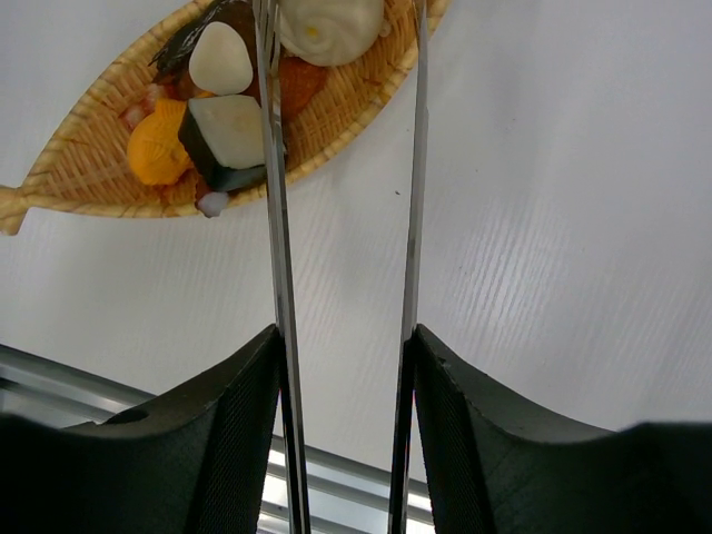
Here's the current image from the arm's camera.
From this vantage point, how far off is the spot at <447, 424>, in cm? 9.5
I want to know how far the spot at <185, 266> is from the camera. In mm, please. 278
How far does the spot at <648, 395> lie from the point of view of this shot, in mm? 270
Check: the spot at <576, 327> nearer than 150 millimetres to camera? Nope.
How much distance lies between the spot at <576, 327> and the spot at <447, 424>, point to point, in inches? 8.2
